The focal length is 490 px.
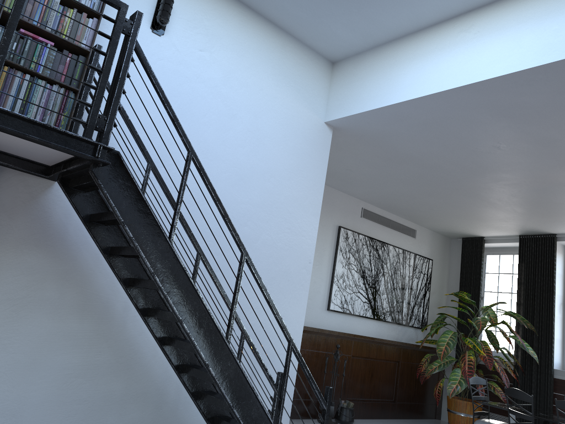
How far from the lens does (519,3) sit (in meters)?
3.79

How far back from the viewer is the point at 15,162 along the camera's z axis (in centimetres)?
313

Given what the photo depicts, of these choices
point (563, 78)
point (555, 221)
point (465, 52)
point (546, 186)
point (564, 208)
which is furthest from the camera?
point (555, 221)

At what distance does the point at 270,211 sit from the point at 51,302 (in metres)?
2.02

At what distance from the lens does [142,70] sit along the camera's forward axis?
150 inches

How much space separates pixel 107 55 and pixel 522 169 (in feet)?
15.2

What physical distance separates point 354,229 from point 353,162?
1861mm

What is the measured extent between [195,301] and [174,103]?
174 cm

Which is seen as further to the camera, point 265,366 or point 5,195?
point 265,366

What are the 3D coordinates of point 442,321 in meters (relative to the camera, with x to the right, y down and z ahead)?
(2.61, 2.10, 7.95)

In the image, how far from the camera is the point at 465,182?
6237mm

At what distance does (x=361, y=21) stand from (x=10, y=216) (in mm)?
3314

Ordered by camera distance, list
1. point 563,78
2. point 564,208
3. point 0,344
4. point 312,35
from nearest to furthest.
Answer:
point 0,344
point 563,78
point 312,35
point 564,208

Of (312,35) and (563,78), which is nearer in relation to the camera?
(563,78)

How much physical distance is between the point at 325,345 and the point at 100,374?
166 inches

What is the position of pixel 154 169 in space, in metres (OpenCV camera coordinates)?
(-0.91, -0.17, 3.49)

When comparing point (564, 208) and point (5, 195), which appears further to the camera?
point (564, 208)

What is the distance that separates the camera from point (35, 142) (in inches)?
95.7

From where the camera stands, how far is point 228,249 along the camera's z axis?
4.21m

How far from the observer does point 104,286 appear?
3485 millimetres

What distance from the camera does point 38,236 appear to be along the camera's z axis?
323cm

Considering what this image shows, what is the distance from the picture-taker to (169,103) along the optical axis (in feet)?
9.77

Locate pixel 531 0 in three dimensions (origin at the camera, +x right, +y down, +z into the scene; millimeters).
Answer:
(1893, -1462, 3724)
